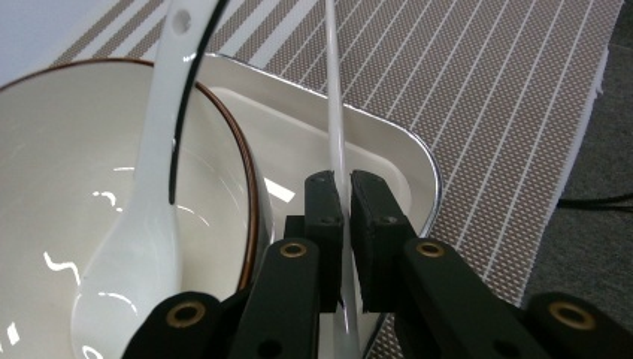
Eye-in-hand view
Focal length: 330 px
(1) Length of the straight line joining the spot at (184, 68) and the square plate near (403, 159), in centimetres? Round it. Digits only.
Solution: 9
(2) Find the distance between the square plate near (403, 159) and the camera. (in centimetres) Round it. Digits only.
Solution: 14
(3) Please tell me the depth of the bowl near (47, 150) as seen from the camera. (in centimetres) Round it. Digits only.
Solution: 11
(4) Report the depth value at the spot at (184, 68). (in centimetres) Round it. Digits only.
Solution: 8
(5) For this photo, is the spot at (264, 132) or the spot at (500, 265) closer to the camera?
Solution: spot at (500, 265)
